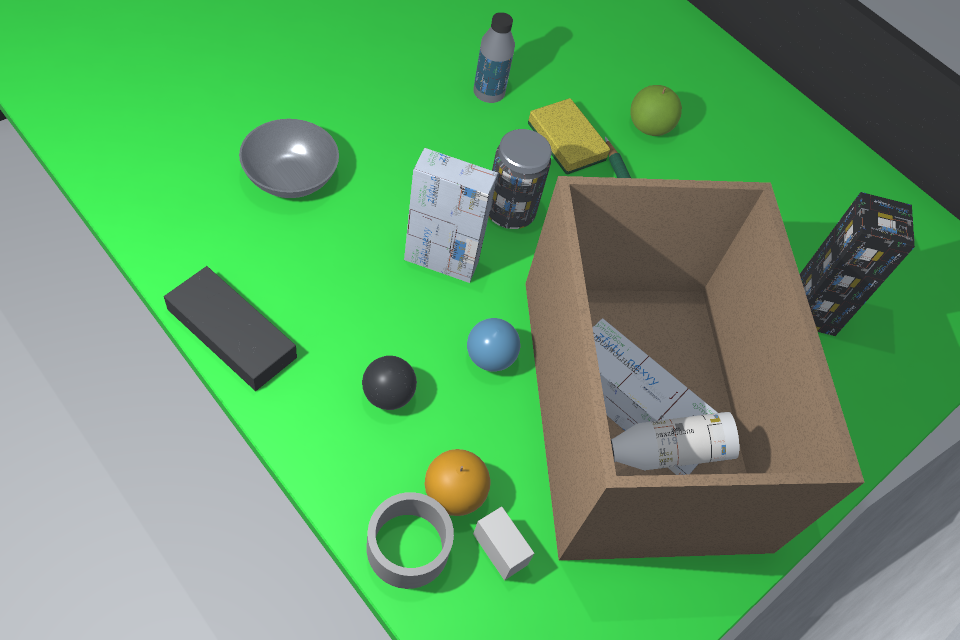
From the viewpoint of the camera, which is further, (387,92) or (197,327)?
(387,92)

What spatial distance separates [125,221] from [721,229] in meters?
0.77

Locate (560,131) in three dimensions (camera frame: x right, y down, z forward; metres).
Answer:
(0.120, -0.281, 1.356)

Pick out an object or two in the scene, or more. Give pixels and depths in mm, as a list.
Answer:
- box (231, 327): 1100 mm
- block (503, 543): 990 mm

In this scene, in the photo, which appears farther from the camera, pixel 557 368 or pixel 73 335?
pixel 73 335

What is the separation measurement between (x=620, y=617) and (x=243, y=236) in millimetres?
677

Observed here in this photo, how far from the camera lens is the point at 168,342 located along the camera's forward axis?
6.323 ft

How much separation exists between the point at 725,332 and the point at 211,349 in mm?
652

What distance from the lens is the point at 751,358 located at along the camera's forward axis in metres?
1.11

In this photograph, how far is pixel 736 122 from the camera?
1.45 m

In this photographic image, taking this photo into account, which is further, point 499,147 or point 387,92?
point 387,92

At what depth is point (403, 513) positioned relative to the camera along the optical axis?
103.3 cm

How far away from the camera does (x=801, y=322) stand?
0.99 metres

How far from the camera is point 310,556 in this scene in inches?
67.96

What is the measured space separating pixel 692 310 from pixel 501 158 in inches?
13.10

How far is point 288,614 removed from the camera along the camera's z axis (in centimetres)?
166.5

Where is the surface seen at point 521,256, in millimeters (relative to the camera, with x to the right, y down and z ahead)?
(57, -88, 1255)

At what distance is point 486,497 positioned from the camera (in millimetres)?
1021
